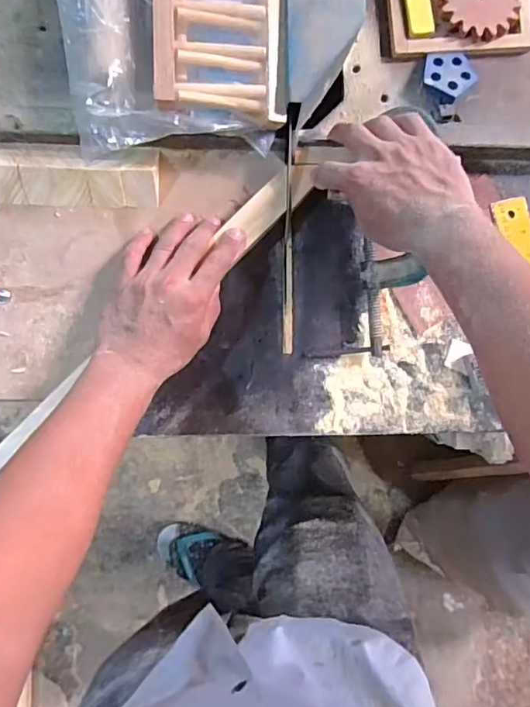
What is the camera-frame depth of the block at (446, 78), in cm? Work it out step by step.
Edge pixels: (422, 78), (478, 78)
True size parallel to the image plane ≈ 6.0 cm
Size in the image = 478 - 422 = 56 px
Focal length ≈ 540 px
Depth = focal length × true size / size in the image = 540 × 6.0 / 56 = 57.9 cm
